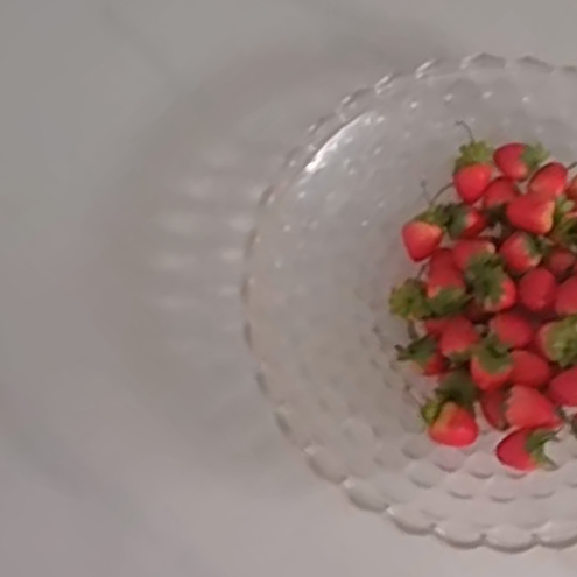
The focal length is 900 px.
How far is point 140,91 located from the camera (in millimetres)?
772

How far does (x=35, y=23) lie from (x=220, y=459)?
40.6cm

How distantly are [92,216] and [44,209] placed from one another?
4.0 centimetres

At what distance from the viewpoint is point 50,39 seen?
78.4 cm

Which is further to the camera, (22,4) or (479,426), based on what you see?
(22,4)

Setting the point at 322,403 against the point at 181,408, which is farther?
the point at 181,408

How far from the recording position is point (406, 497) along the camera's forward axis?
613 mm

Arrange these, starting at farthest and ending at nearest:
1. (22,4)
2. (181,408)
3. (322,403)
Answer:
(22,4) → (181,408) → (322,403)

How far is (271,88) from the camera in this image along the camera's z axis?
2.482ft

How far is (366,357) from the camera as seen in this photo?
65.7 centimetres

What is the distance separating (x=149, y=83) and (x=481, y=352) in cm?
36.9

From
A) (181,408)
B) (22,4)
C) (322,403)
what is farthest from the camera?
(22,4)

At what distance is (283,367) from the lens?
641mm

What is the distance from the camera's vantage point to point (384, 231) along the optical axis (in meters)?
0.687

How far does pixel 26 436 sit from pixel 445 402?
1.075ft

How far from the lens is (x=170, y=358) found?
2.321 ft

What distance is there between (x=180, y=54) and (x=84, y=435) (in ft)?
1.083

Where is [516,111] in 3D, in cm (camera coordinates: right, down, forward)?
(17.4, -13.5, 68.0)

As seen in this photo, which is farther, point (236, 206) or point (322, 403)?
point (236, 206)

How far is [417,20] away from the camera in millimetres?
776

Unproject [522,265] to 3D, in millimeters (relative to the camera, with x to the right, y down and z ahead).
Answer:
(172, -17, 654)

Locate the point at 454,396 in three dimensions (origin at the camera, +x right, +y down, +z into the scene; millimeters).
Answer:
(119, 78, 643)

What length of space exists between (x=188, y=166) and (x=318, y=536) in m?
0.316
